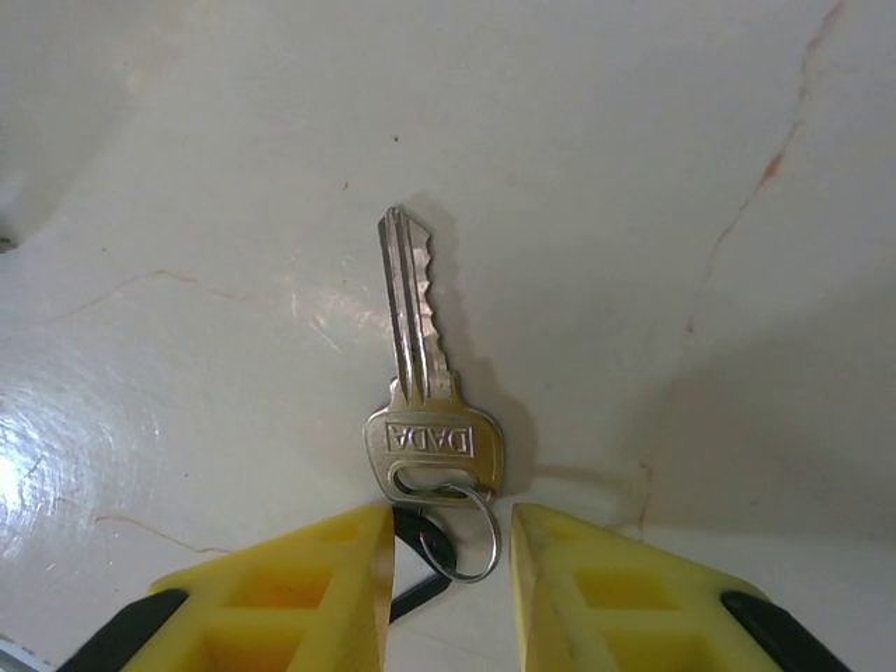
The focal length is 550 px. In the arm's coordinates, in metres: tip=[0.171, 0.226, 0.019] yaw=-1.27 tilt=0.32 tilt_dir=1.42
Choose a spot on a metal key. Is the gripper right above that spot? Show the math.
Metal key: pixel (427, 430)
Where the gripper would land: (462, 511)
Gap right in the image ≈ -0.007 m
Gap up in the image ≈ 0.016 m
Image right, in the arm's axes = (cos(yaw), sin(yaw)) = (cos(-1.27), sin(-1.27)) = (0.296, -0.955)
Image up, in the arm's axes = (-sin(yaw), cos(yaw)) = (0.955, 0.296)
Move = gap right × image right + gap up × image up = -0.007 × (0.296, -0.955) + 0.016 × (0.955, 0.296) = (0.013, 0.011) m
Goal = tip + move = (0.171, 0.226) + (0.013, 0.011) = (0.184, 0.237) m
Length of the move = √(0.013² + 0.011²) = 0.017 m
Lined up (within 0.02 m)? 0.017 < 0.02, so yes
